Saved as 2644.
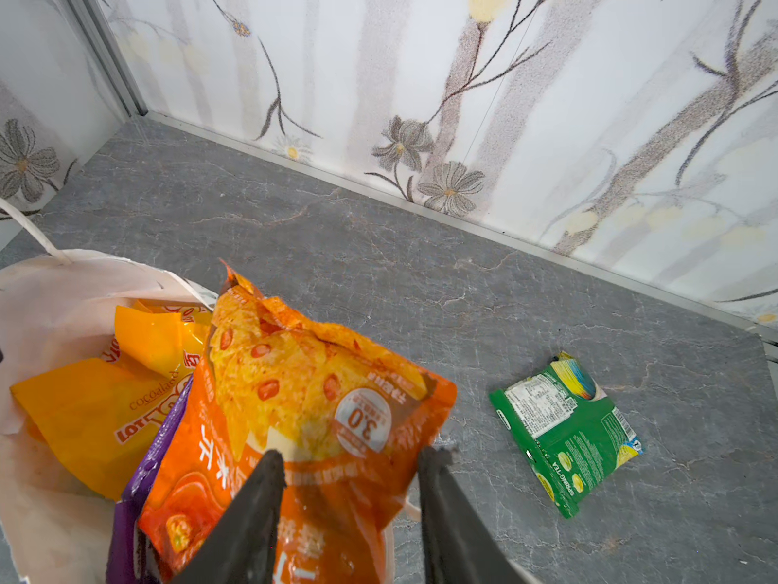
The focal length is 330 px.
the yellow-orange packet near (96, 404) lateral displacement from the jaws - 160 mm to the left
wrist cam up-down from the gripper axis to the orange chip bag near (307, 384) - 13 mm up
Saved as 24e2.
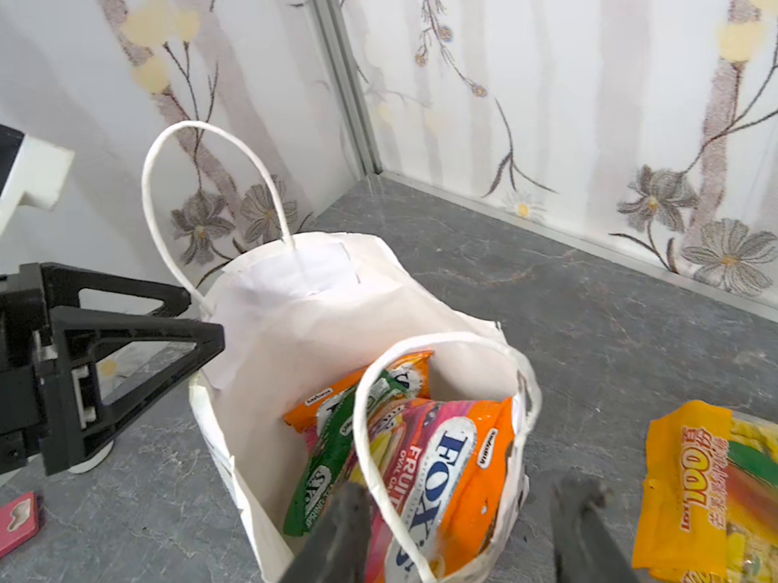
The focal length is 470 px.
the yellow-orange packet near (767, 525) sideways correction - 231 mm to the right
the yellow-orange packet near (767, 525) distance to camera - 347 mm
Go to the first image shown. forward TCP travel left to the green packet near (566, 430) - 210 mm
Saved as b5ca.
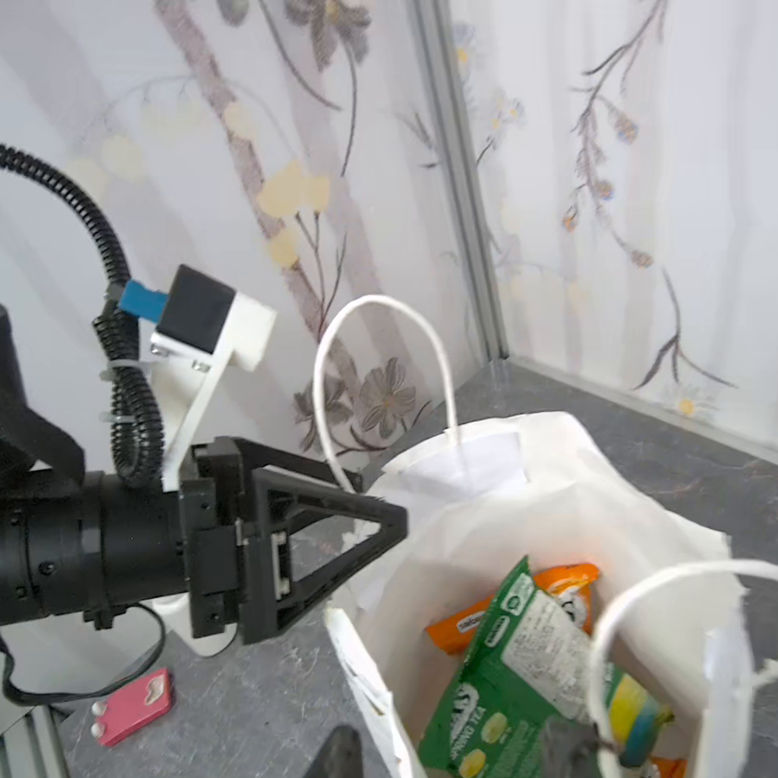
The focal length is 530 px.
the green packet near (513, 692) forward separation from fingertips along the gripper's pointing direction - 176 mm
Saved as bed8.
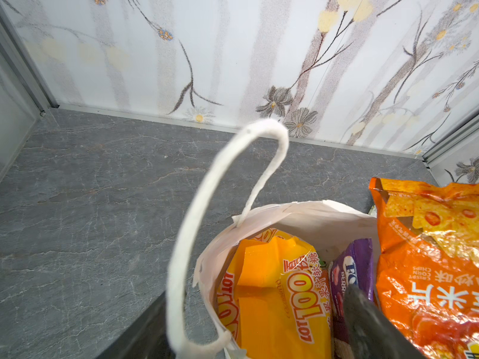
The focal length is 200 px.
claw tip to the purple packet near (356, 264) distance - 109 mm
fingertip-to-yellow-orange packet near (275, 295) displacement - 12 mm to the right, then 95 mm down, then 64 mm forward
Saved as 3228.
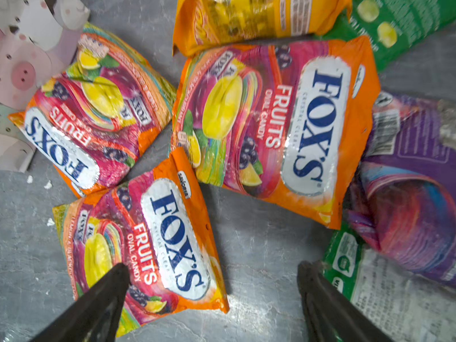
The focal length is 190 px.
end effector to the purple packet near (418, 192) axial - 40 mm
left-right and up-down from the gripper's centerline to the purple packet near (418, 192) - 135 mm to the right, then 16 mm up
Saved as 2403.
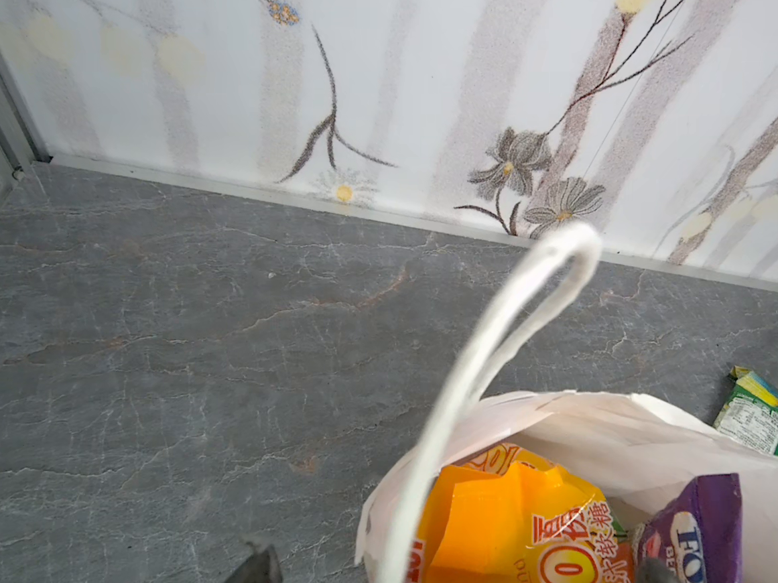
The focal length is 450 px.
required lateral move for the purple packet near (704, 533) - Right
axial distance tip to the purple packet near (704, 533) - 55 mm
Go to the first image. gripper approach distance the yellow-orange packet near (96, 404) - 96 mm
